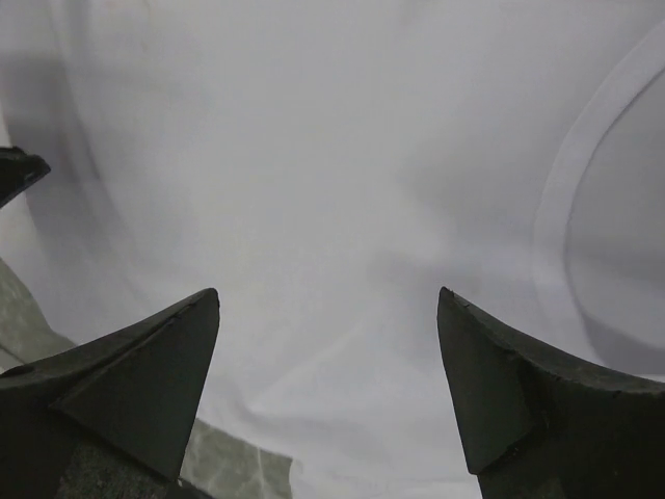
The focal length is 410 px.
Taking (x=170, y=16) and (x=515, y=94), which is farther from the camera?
(x=170, y=16)

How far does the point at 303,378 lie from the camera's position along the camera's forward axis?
0.960 ft

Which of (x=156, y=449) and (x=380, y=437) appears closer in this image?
(x=156, y=449)

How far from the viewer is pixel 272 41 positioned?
9.15 inches

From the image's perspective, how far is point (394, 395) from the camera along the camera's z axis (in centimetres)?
26.3

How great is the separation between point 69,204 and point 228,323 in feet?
0.611

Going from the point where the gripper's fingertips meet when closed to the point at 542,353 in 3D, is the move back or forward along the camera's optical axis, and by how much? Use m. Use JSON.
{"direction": "back", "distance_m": 0.063}

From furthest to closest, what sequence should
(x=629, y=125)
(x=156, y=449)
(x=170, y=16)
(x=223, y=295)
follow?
1. (x=223, y=295)
2. (x=170, y=16)
3. (x=629, y=125)
4. (x=156, y=449)

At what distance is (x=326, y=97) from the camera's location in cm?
22.8

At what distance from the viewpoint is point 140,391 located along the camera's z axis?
0.301 feet

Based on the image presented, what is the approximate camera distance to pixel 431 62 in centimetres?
20.0

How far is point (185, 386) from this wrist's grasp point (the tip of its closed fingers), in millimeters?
55

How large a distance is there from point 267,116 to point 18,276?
36.5 centimetres

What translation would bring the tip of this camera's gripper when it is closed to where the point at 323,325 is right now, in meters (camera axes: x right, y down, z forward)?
(-0.006, 0.033, 0.123)

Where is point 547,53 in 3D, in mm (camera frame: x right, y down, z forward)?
(91, -86, 179)

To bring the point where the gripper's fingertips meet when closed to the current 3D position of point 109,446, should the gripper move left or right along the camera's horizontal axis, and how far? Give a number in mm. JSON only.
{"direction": "left", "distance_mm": 40}

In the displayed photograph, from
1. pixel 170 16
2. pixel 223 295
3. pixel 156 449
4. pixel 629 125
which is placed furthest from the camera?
pixel 223 295

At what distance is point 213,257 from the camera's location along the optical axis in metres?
0.298

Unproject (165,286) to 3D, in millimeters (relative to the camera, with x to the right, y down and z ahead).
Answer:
(-142, 31, 330)

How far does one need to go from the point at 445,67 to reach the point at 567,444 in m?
0.181

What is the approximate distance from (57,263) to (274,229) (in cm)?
26.1

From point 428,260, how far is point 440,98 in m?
0.085

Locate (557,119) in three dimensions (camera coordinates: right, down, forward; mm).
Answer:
(98, -59, 184)

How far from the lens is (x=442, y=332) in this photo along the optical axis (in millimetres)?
140

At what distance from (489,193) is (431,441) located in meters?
0.162

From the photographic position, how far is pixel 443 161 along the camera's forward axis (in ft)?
0.690
